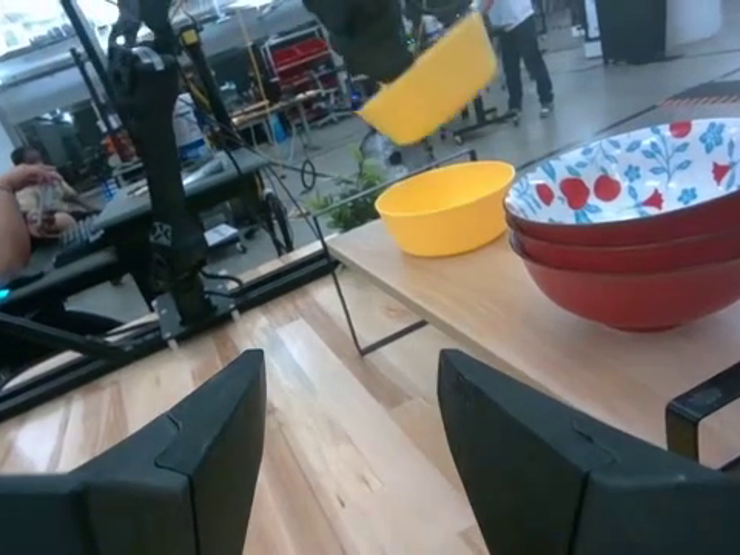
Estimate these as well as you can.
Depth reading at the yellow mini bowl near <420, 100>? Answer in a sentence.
That's 41.4 centimetres.
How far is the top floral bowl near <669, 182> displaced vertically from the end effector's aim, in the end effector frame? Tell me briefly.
Should be 1.1 centimetres up.
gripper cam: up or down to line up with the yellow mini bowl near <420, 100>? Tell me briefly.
Up, in its own frame.
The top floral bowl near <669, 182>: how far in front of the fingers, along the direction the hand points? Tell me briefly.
About 17.6 centimetres, forward only.
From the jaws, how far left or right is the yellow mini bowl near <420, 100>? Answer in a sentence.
My estimate is 8.5 centimetres right.
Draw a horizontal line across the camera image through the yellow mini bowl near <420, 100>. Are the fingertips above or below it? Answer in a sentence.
In the camera image, the fingertips are below the yellow mini bowl near <420, 100>.
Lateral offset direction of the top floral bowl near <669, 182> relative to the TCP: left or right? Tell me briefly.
Easy: right.
